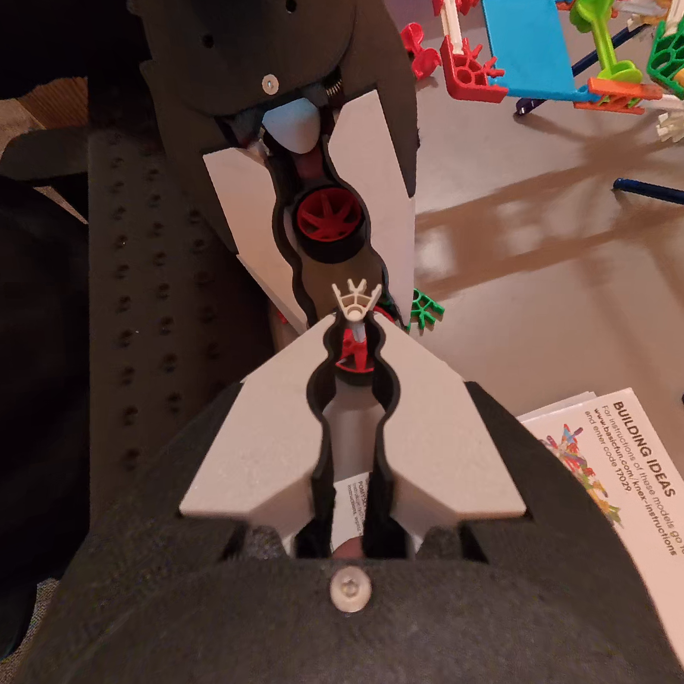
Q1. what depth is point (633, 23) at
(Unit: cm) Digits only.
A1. 17.9

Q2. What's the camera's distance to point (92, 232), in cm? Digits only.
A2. 22.1

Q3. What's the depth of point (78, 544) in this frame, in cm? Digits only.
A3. 29.4

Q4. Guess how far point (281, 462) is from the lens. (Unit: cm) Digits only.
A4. 7.2

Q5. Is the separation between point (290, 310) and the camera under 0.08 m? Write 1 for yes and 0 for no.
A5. 0

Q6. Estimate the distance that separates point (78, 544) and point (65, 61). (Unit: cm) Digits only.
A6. 37.7

